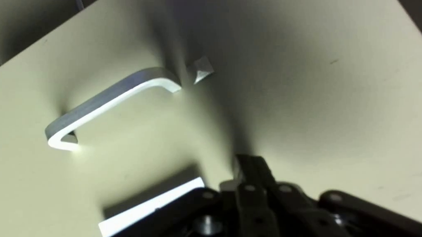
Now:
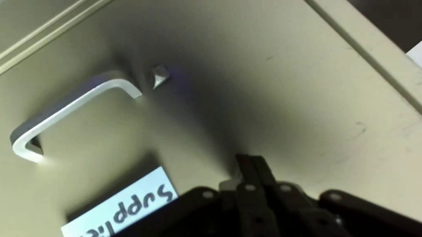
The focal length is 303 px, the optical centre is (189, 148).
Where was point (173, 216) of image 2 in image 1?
on the gripper
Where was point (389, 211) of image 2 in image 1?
on the gripper
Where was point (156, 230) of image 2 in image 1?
on the gripper
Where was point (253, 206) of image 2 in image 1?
on the gripper
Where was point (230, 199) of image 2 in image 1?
on the gripper
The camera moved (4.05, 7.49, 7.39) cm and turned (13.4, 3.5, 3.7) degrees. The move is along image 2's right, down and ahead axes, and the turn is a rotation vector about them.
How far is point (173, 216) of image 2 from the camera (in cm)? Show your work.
Match in image 1: it moves with the camera, so can't triangulate
Depth by eye ≈ 10.5 cm
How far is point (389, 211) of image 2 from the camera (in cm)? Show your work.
Match in image 1: it moves with the camera, so can't triangulate
Depth by eye ≈ 11.1 cm
